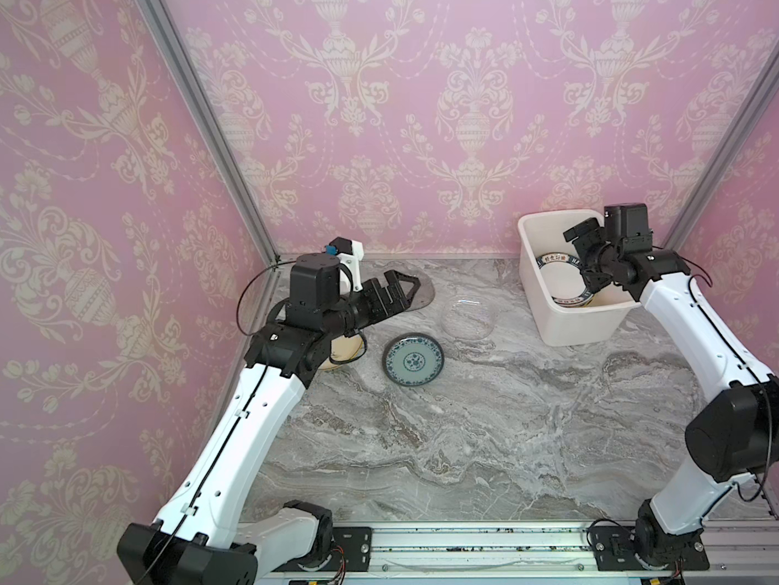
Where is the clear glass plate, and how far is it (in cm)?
(467, 320), 109.2 cm
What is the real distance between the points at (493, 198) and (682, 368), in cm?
63.9
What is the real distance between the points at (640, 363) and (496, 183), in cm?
58.2
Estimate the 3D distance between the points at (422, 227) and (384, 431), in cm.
57.9
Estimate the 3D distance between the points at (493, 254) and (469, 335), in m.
0.329
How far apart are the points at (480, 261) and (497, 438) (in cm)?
53.7
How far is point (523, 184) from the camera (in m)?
1.079
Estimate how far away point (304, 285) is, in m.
0.523
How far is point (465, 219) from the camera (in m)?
1.170
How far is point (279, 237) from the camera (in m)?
1.226
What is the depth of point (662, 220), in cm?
118.0
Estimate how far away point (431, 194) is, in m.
1.104
